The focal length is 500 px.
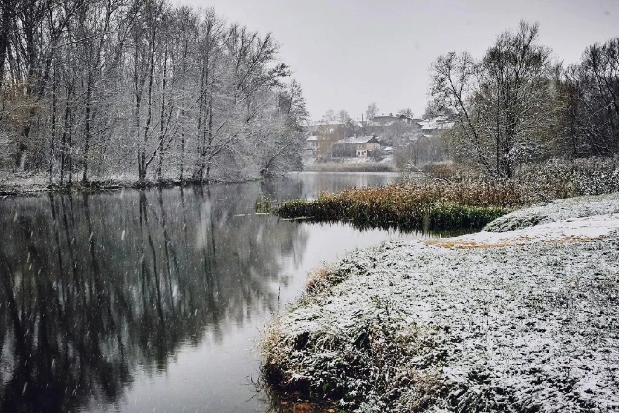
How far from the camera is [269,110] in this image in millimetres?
42500

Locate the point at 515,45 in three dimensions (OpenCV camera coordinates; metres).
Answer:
(9.92, -7.77, 24.31)

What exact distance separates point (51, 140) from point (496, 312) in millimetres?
27701

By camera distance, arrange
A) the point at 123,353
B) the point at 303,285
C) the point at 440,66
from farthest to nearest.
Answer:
1. the point at 440,66
2. the point at 303,285
3. the point at 123,353

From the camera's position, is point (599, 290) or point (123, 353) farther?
point (123, 353)

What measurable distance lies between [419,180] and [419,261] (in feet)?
56.8

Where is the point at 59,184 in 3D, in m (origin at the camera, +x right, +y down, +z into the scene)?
(-13.84, -1.22, 27.92)

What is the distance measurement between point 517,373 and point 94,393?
162 inches

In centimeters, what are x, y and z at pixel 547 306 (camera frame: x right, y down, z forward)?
(229, 95, 484)

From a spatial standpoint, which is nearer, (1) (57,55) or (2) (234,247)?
(2) (234,247)

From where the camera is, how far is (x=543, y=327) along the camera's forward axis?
441 cm

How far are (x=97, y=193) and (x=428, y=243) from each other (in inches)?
879

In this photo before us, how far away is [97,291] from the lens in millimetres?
8875

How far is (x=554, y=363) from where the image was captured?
3.89 m

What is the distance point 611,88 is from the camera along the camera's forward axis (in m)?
40.7

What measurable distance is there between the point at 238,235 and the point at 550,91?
22254 mm

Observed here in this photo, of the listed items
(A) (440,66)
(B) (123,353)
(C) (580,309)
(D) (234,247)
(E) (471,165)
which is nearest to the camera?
(C) (580,309)

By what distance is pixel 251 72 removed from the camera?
41.4 meters

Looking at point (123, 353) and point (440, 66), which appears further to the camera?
point (440, 66)

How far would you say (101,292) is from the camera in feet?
28.8

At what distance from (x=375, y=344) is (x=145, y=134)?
29903 mm

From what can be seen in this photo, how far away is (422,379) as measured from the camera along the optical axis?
4270mm

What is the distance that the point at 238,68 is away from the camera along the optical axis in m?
41.8
